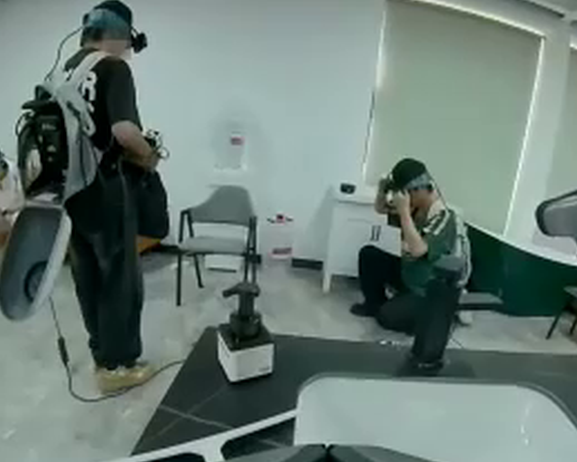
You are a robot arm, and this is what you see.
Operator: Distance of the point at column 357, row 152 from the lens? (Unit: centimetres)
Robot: 301.2 cm
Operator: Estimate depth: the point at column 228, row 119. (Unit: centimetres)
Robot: 302.8 cm
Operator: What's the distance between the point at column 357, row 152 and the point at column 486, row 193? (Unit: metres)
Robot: 1.371 m
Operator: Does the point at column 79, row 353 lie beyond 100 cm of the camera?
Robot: yep
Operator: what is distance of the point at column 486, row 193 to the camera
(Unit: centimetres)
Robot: 302.0 cm
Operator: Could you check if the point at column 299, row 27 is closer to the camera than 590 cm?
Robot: yep
